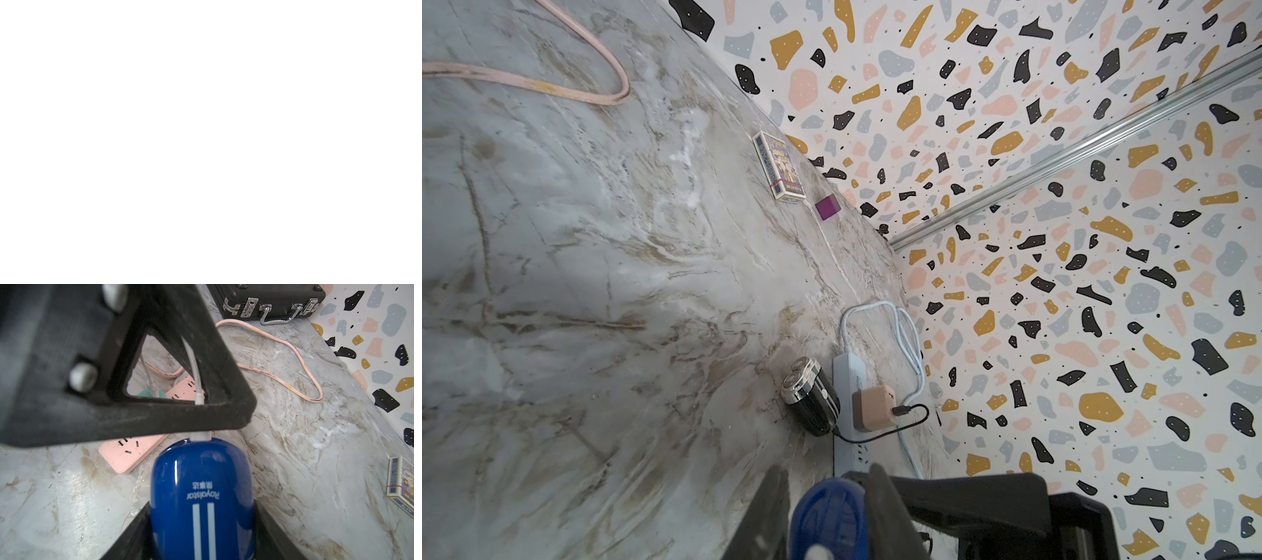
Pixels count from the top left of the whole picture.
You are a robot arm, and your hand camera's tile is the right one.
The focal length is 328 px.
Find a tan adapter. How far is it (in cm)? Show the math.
Pixel: (872, 401)
Opposite edges: (853, 410), (896, 405)
Size in the image = √((896 - 853)² + (410 - 405)²) = 43 px
Real size ≈ 5.0 cm
Depth = focal length · real size / size in the image = 328 · 5.0 / 43 = 38.1 cm
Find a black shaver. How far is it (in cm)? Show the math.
Pixel: (811, 398)
Opposite edges: (790, 410), (830, 386)
Size in the image = √((830 - 790)² + (410 - 386)²) = 47 px
Real size ≈ 4.8 cm
Depth = focal length · real size / size in the image = 328 · 4.8 / 47 = 33.5 cm
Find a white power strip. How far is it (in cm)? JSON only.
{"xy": [844, 365], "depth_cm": 41.6}
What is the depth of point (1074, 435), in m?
0.644
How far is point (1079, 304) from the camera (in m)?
0.696
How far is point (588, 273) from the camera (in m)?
0.214
